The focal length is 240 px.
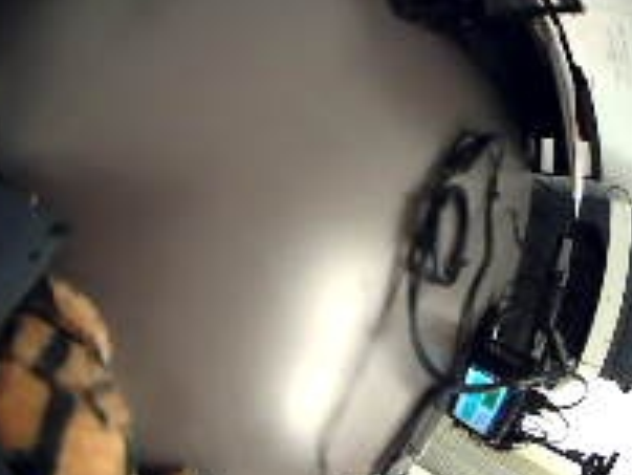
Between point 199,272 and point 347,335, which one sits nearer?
point 199,272

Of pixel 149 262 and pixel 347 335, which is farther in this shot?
pixel 347 335

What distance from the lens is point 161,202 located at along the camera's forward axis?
8.5 centimetres

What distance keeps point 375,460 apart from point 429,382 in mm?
137

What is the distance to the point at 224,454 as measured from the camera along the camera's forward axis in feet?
0.376

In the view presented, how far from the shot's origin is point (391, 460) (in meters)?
0.235

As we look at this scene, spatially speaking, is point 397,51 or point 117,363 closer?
point 117,363

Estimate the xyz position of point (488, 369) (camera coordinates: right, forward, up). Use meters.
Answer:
(0.227, 0.236, -0.168)

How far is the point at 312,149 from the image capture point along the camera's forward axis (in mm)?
118

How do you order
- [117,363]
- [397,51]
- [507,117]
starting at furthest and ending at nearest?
[507,117] → [397,51] → [117,363]

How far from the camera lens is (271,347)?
0.404ft

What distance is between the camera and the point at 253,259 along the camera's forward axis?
111 millimetres

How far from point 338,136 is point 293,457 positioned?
0.244 meters

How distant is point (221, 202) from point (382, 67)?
13.4 centimetres

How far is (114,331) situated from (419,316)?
221 mm

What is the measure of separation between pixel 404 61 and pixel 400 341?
225 millimetres

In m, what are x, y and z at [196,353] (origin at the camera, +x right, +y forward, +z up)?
(-0.059, 0.101, -0.057)

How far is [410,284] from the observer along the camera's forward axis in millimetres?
160

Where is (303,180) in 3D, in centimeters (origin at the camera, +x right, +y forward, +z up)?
(-0.6, 11.8, 2.9)

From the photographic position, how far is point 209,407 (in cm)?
10.6

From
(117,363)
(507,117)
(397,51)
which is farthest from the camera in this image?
(507,117)

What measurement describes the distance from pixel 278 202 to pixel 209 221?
3.4 cm

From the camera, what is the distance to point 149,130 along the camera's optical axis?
7.8 centimetres
